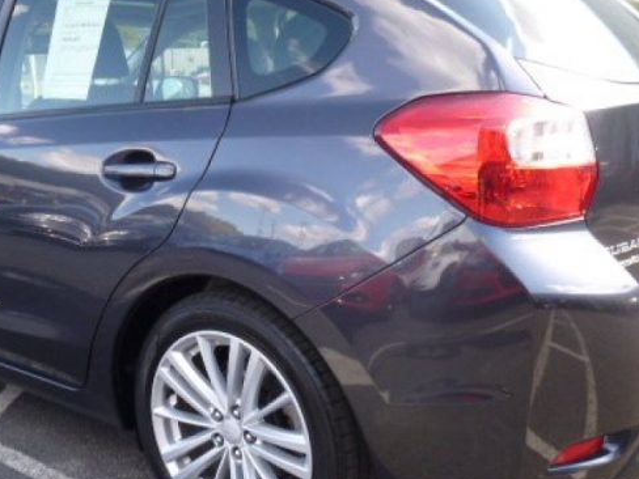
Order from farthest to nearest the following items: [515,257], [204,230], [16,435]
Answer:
1. [16,435]
2. [204,230]
3. [515,257]

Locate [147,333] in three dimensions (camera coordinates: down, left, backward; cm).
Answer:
(29, 54, -243)

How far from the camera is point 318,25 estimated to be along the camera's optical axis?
211cm

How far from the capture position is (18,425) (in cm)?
312

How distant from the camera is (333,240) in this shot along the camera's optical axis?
1.90 m

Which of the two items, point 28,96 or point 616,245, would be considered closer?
point 616,245

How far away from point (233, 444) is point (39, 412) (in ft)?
4.42

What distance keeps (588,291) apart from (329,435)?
2.32 ft

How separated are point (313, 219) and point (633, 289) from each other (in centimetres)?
75

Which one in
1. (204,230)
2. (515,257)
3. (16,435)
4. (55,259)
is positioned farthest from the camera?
(16,435)

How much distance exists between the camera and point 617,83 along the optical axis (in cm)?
209

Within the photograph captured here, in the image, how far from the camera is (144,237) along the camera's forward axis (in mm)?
2222

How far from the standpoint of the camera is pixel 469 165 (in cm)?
181

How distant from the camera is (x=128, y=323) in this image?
2.38m

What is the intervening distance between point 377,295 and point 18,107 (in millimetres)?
1591

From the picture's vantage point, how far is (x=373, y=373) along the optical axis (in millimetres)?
1900

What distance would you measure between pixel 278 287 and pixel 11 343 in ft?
4.18

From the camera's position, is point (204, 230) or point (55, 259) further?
point (55, 259)

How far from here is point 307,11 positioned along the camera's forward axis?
2.14 metres

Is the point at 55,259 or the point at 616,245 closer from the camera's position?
the point at 616,245

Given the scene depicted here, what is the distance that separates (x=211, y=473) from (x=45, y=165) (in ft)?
3.63

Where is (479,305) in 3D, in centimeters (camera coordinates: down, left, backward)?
(15, -35, -178)

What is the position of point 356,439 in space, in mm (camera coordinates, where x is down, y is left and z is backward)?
(505, -93, -2020)
